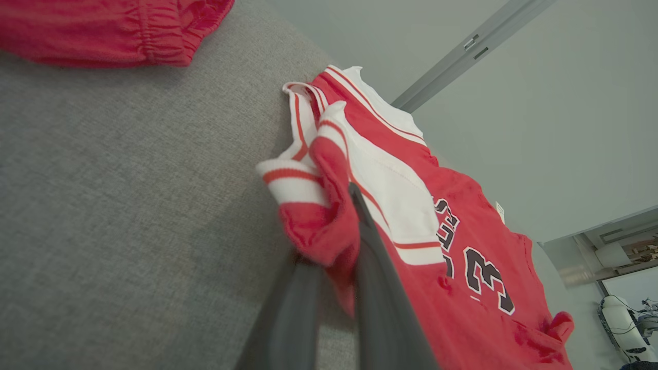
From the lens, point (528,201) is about 85cm away.
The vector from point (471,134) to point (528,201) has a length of 39cm.
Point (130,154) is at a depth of 11cm.
